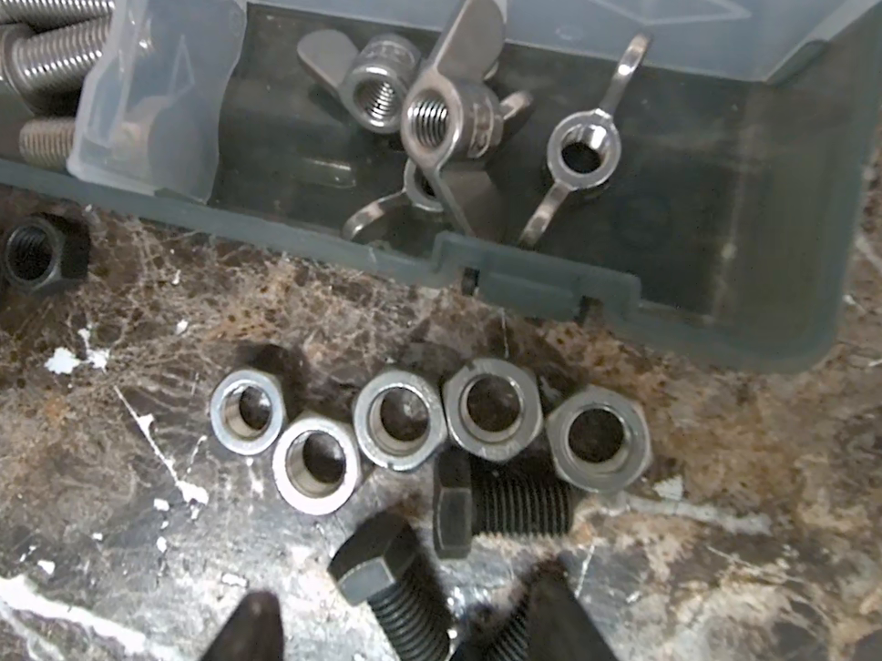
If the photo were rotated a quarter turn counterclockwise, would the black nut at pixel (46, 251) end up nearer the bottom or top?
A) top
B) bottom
B)
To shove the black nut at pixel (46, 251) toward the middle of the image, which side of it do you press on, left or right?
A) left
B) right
A)
